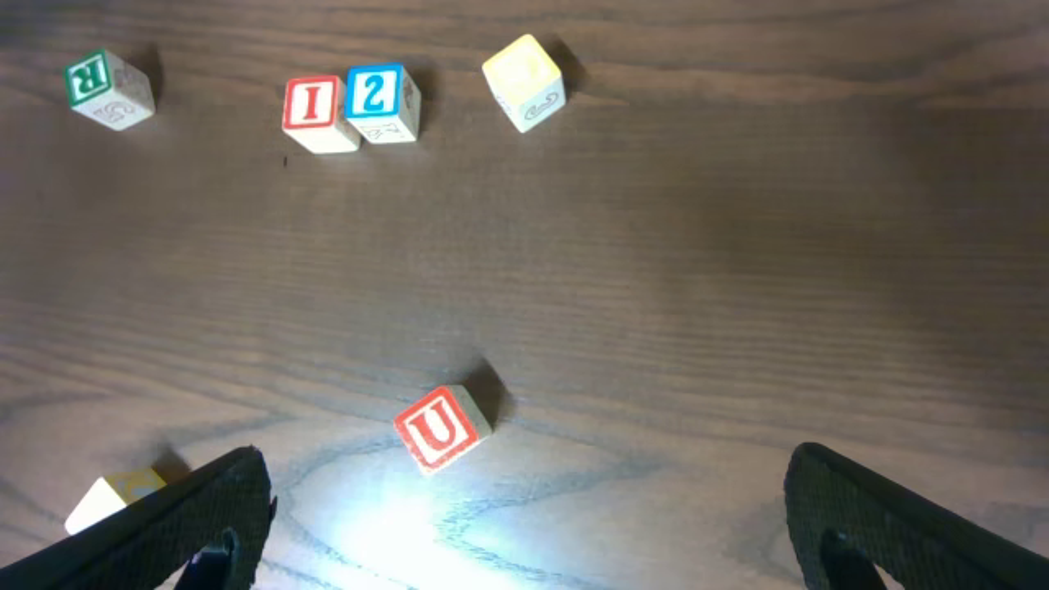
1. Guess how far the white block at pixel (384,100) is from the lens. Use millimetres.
270 mm
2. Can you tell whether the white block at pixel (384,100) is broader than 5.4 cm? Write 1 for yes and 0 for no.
0
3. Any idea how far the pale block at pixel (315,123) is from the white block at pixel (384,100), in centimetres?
3.9 cm
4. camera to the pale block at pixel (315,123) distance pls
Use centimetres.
27.5 cm
